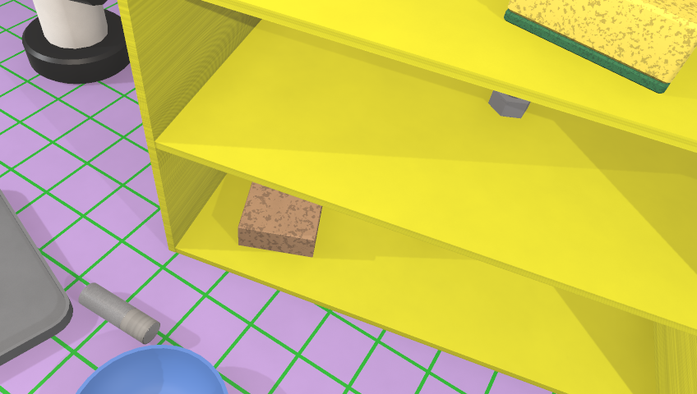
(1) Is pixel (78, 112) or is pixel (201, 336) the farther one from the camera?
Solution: pixel (78, 112)
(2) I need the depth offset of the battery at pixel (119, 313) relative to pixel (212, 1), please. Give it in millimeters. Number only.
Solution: 148
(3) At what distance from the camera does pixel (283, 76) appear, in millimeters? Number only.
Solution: 488
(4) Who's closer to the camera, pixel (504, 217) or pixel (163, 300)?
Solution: pixel (504, 217)
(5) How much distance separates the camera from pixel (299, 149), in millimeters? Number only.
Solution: 432
